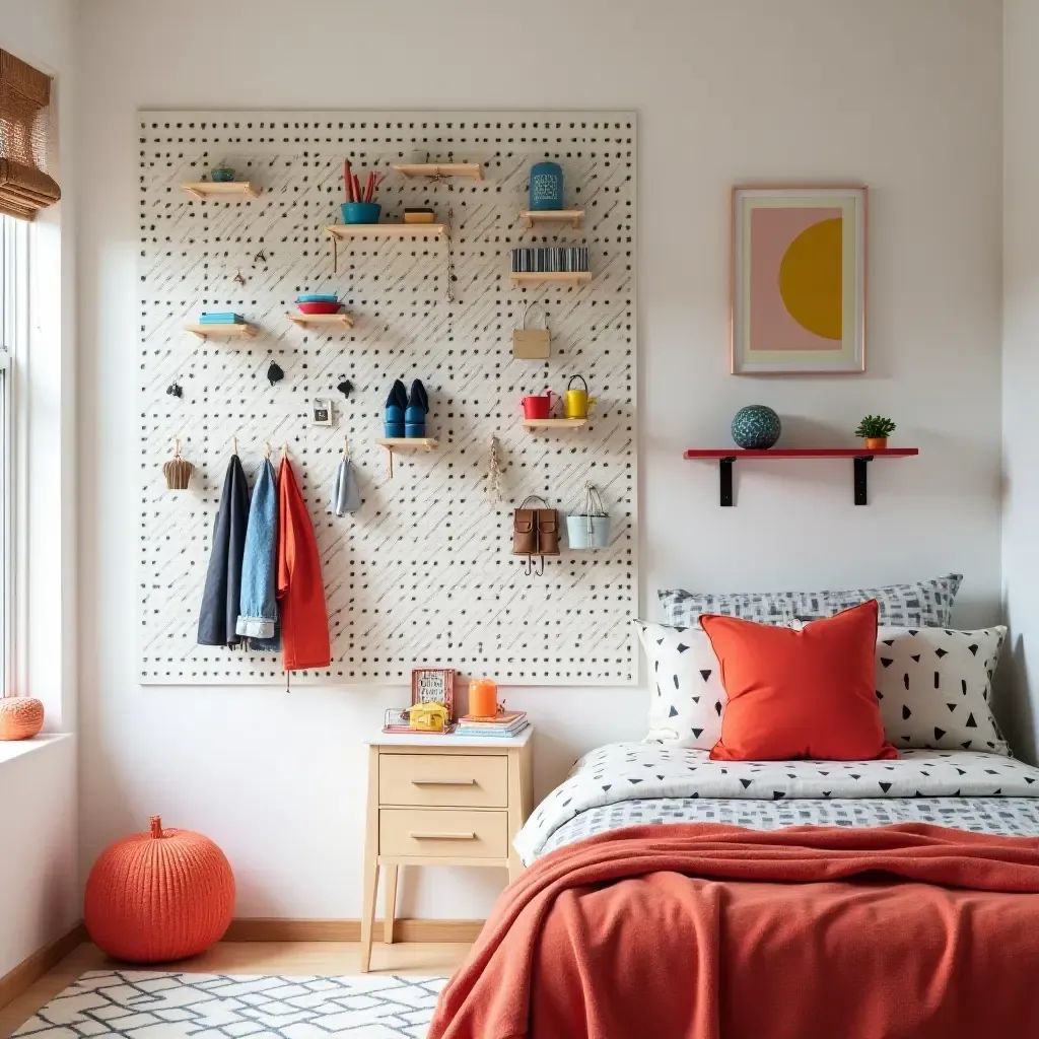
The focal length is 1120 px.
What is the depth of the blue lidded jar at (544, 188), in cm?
340.8
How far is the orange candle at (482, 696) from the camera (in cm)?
339.6
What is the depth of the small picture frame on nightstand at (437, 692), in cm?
349.8
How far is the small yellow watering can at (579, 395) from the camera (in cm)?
340.2
